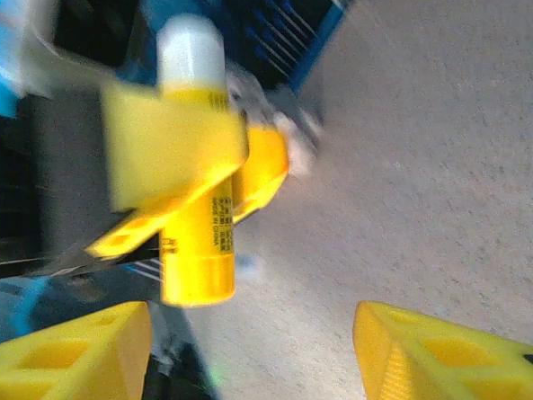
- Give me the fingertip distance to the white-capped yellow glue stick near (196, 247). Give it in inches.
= 1.2
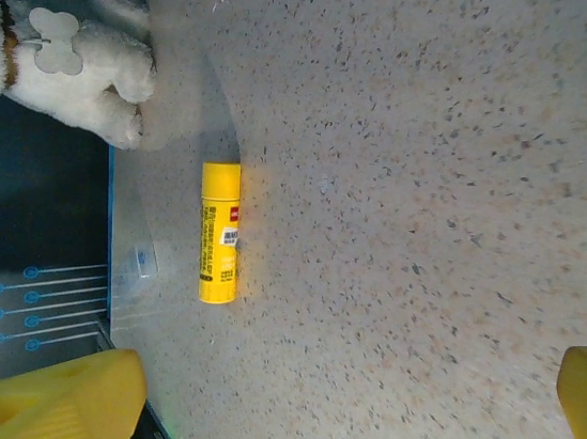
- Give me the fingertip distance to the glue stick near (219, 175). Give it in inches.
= 8.2
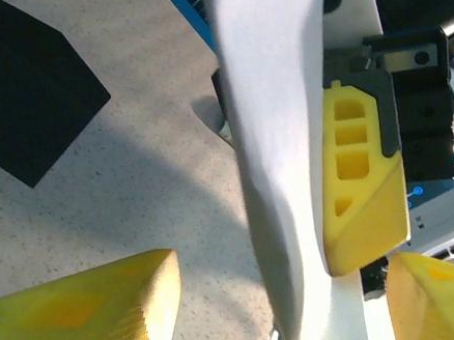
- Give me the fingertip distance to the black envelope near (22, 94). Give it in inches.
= 16.9
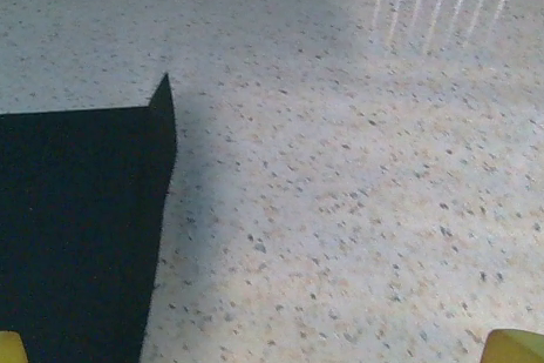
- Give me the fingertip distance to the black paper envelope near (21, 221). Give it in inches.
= 6.5
